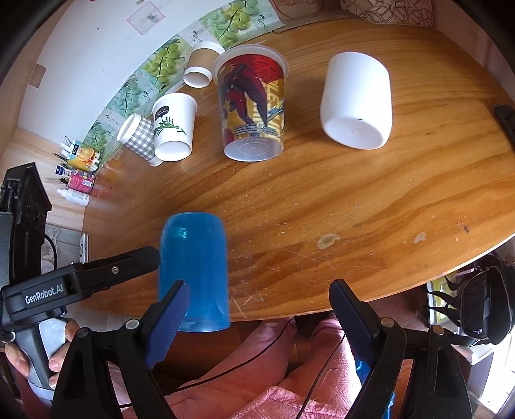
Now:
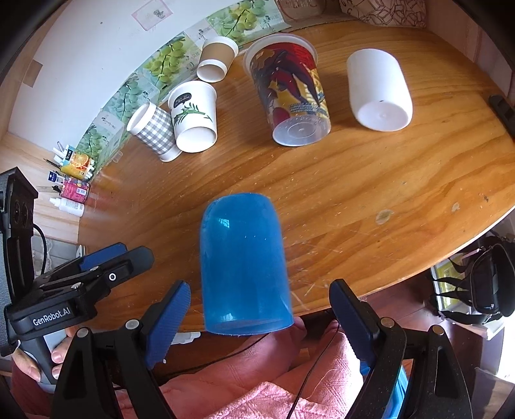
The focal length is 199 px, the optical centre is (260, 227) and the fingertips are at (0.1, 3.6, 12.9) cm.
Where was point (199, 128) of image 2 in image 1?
[173, 142]
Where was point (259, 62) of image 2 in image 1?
[221, 77]
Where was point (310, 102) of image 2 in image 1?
[256, 122]
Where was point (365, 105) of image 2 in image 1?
[331, 119]
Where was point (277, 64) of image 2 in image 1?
[233, 81]
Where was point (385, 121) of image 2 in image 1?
[358, 138]
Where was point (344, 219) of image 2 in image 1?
[286, 239]
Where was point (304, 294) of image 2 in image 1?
[243, 303]
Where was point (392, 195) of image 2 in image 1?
[341, 219]
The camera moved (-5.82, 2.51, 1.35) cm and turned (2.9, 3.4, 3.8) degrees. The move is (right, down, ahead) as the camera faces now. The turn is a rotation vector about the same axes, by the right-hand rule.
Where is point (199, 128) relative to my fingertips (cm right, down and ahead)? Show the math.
Match in image 1: (173, 142)
Lens distortion: too large to triangulate
Estimated depth: about 20.1 cm
Right of the camera: about -7.0 cm
Down from the camera: about -11.4 cm
Offset = (right, down, depth) - fingertips = (-7.0, -11.4, 20.1) - (0.1, 3.6, 12.9) = (-7.1, -15.0, 7.2) cm
Between the fingers? no
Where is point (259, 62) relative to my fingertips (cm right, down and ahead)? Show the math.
Match in image 1: (221, 77)
Lens distortion: too large to triangulate
Estimated depth: about 14.9 cm
Right of the camera: about -0.1 cm
Down from the camera: about -16.6 cm
Offset = (right, down, depth) - fingertips = (-0.1, -16.6, 14.9) - (0.1, 3.6, 12.9) = (-0.2, -20.2, 2.0) cm
Between the fingers? no
